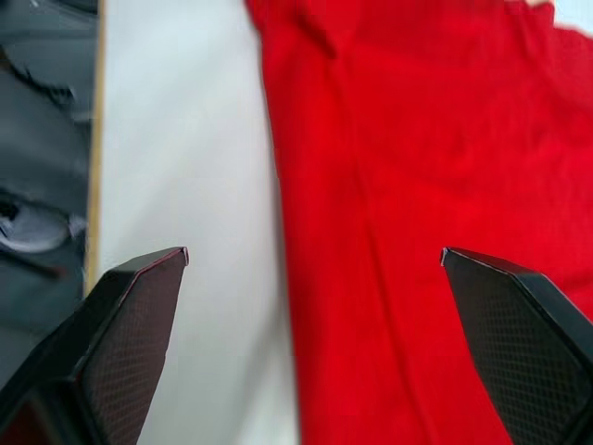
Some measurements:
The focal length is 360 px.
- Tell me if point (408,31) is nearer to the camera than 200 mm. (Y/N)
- N
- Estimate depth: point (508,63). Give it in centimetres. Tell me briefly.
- From where the picture was taken, point (508,63) is about 29.9 cm away.
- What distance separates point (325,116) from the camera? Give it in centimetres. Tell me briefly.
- The camera sees point (325,116) at a depth of 21.9 cm.
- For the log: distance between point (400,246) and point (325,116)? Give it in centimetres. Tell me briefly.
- The segment joining point (400,246) and point (325,116) has a length of 8.8 cm.
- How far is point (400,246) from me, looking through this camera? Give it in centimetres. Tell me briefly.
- The distance from the camera to point (400,246) is 20.0 cm.
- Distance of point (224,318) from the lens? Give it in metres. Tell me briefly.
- Along the camera's viewing axis, point (224,318) is 0.152 m out.
